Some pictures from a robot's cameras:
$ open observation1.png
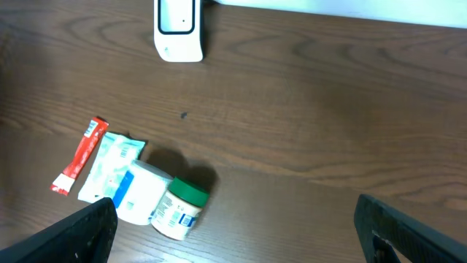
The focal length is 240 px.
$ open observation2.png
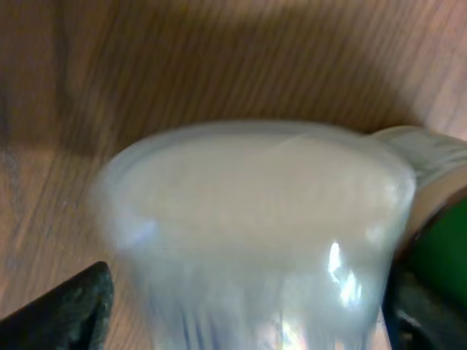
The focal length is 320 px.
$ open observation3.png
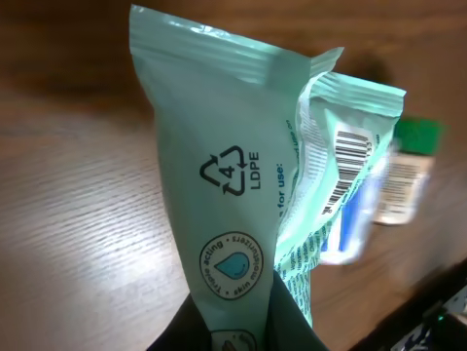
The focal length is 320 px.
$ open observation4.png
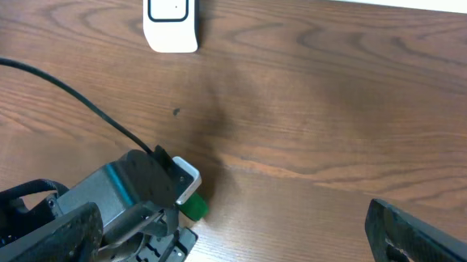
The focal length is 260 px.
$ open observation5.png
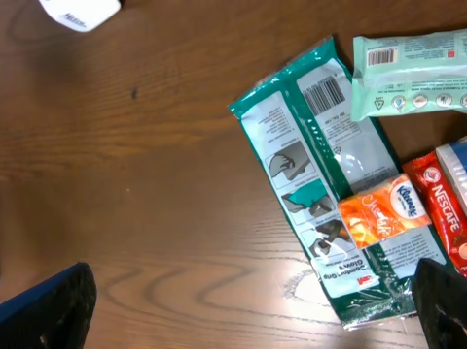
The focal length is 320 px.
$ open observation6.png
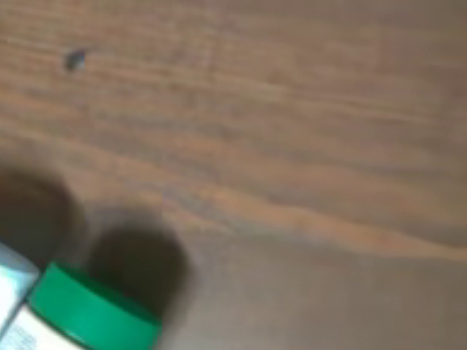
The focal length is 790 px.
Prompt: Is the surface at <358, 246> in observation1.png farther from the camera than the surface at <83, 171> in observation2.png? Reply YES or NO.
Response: YES.

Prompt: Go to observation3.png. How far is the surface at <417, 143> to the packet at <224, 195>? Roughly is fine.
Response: 8 inches.

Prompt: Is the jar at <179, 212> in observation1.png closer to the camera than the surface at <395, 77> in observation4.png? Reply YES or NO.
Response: YES.

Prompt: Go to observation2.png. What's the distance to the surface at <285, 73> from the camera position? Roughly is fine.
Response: 5 inches.

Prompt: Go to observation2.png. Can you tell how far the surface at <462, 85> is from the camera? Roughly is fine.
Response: 5 inches.

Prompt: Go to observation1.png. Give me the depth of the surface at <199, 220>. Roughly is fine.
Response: 17 inches.

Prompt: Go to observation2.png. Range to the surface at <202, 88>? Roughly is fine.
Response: 5 inches.

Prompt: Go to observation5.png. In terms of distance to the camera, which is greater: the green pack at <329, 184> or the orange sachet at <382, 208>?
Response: The green pack.

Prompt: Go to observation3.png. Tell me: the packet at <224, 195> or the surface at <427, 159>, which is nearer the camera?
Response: The packet at <224, 195>.

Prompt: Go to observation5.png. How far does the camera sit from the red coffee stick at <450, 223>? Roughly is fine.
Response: 12 inches.

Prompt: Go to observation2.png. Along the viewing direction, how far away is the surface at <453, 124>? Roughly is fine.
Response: 6 inches.

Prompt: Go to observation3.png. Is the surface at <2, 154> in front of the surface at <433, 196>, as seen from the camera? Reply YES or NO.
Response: YES.

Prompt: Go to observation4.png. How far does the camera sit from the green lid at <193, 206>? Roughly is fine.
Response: 15 inches.

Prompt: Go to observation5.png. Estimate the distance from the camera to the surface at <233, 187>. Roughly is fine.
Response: 16 inches.

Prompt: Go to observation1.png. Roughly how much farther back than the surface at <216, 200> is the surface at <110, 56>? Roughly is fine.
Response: 4 inches.

